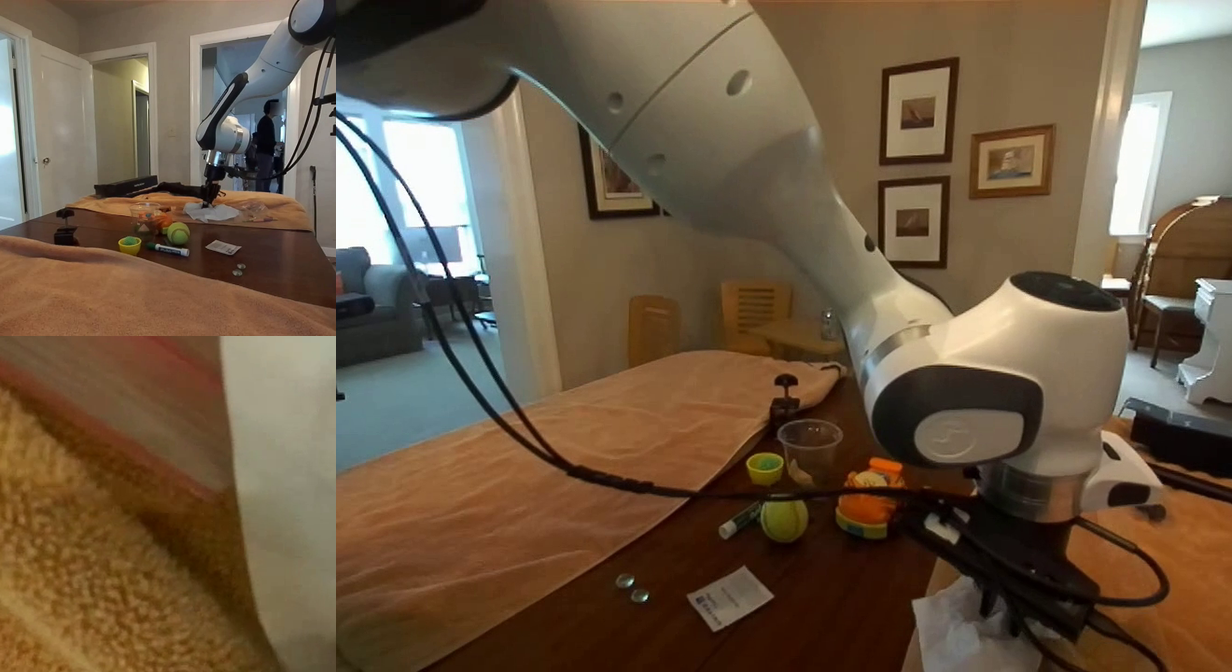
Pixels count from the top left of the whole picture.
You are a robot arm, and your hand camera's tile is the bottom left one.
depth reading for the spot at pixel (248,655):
17.8 centimetres
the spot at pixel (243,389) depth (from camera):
13.8 centimetres
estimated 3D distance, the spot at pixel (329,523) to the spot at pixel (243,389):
2.8 centimetres
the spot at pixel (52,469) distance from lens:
15.7 centimetres
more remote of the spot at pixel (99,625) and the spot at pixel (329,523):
the spot at pixel (99,625)
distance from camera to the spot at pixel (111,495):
16.5 centimetres
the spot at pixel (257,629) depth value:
18.0 centimetres
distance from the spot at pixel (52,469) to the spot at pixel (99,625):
3.3 centimetres
